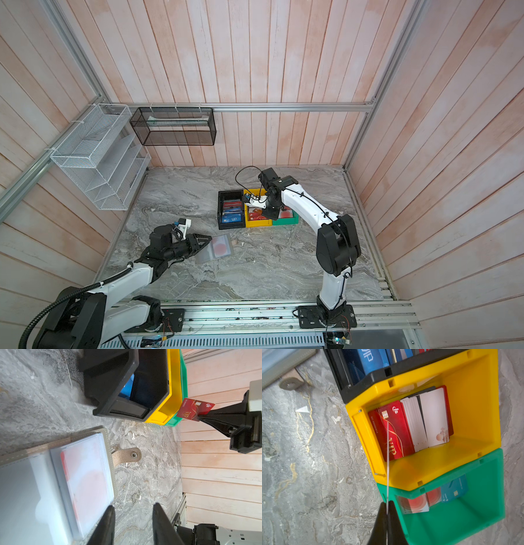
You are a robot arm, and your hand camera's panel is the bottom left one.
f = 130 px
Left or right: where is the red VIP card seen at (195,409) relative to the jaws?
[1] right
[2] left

[1]

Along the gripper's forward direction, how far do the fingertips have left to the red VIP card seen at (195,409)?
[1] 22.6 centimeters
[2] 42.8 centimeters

[1]

